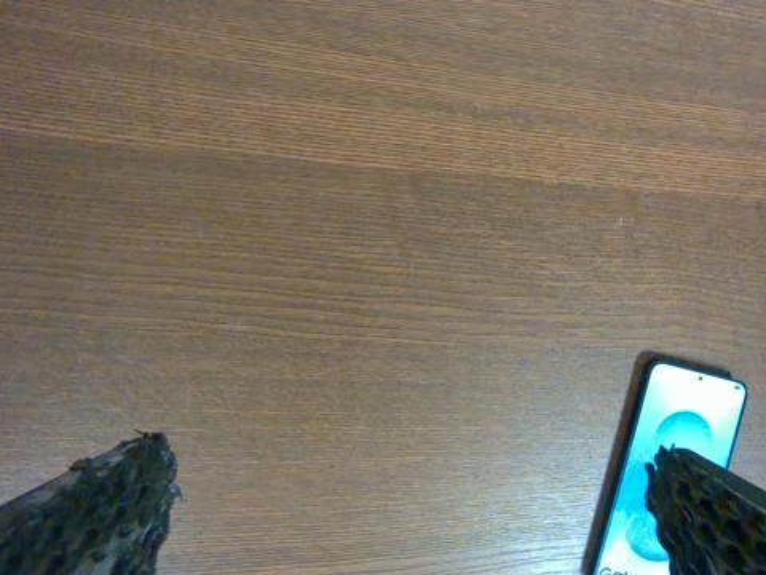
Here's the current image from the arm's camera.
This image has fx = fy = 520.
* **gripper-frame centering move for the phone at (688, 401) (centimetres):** right by 18, down by 15
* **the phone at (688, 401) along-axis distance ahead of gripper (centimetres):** 21
